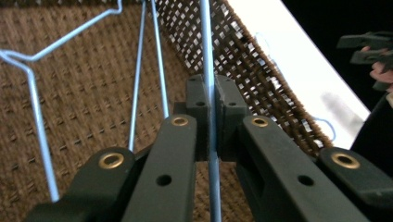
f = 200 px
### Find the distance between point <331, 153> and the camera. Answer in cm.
Depth: 6 cm.

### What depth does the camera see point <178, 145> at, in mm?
The camera is 66 mm from point <178, 145>.

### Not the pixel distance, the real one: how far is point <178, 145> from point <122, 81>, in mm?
It's about 205 mm.

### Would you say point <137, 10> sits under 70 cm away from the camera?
Yes.

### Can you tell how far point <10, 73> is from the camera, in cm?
Depth: 19 cm.

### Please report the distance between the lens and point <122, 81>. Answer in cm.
Estimated at 25 cm.

